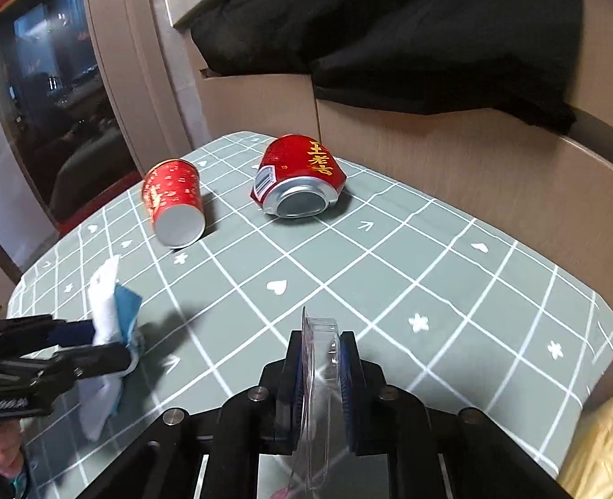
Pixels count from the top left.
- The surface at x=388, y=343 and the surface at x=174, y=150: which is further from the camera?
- The surface at x=174, y=150
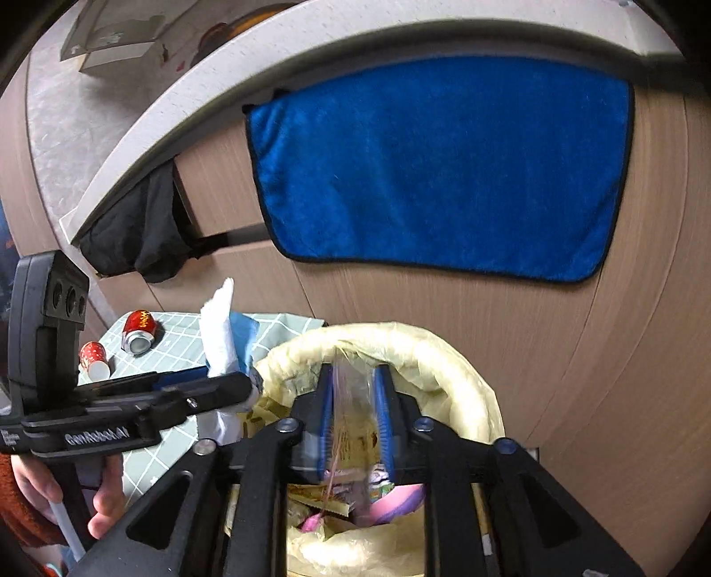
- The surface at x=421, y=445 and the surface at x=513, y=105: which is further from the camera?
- The surface at x=513, y=105
